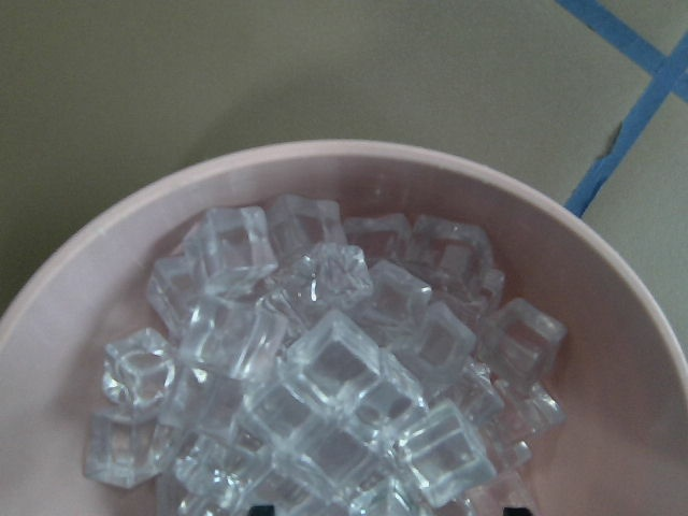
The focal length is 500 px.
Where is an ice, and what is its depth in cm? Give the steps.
Pixel: (140, 360)
Edge pixels: (138, 332), (138, 412)
Apparent size = 412 - 332 = 80 px
Actual size ≈ 2.7 cm
Depth = focal length * actual size / apparent size = 500 * 2.7 / 80 = 16.9 cm
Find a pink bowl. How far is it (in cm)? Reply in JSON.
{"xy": [617, 457], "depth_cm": 16.4}
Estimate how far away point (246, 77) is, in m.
0.205
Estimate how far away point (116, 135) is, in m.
0.205
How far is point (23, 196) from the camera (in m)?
0.206
